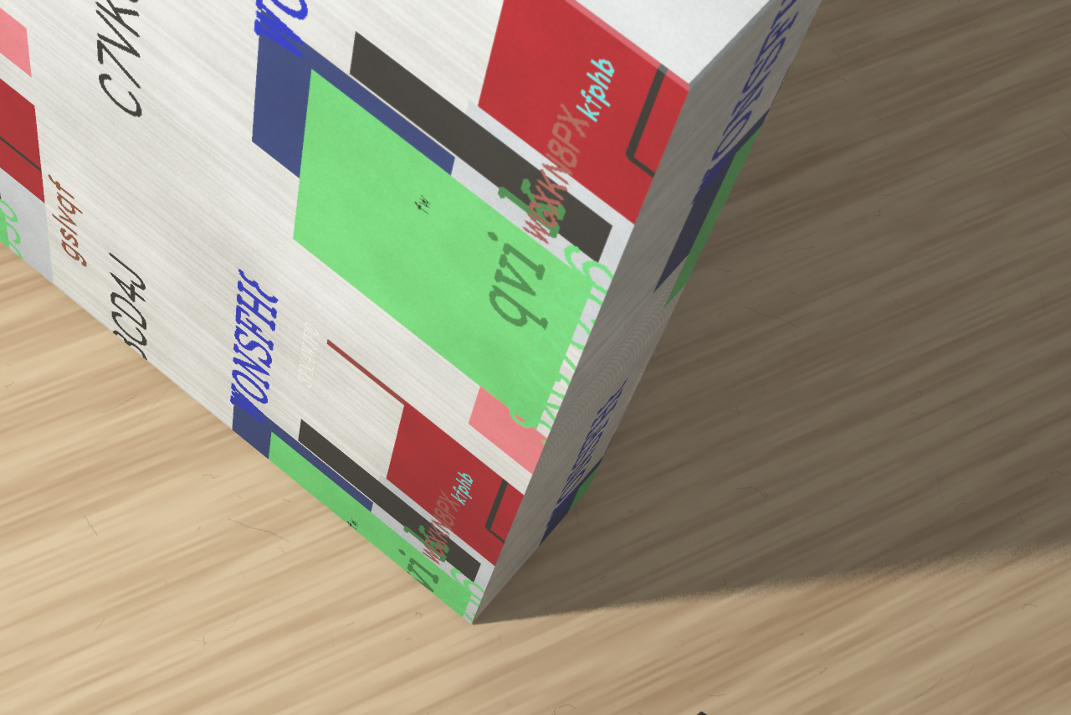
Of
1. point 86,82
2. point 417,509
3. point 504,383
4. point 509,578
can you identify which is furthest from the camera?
point 509,578

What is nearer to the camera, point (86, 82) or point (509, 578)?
point (86, 82)

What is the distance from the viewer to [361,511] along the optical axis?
1.859 ft

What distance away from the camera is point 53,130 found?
0.518 m

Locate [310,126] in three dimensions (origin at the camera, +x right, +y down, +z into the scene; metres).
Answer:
(-0.049, -0.051, 0.427)

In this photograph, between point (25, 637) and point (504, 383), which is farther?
point (25, 637)

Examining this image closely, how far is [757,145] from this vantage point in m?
0.670

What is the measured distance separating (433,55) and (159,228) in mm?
165

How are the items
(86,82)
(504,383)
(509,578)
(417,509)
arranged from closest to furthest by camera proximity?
1. (504,383)
2. (86,82)
3. (417,509)
4. (509,578)

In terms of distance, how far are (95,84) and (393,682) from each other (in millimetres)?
192

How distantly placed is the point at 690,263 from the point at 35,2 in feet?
0.558

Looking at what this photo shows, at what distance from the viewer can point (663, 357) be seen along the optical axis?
62.5 cm

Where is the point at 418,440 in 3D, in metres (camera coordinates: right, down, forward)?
(-0.030, 0.022, 0.506)

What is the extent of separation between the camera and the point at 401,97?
1.295 feet

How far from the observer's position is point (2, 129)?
0.541 metres

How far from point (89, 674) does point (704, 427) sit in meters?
0.202

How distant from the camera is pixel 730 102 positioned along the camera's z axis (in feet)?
1.225

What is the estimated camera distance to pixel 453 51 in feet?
1.217

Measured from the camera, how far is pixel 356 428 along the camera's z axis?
0.527m

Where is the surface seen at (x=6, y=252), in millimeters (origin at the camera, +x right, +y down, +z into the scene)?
(-164, -32, 604)

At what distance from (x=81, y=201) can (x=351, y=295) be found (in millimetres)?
109

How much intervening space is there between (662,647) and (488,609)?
0.053m
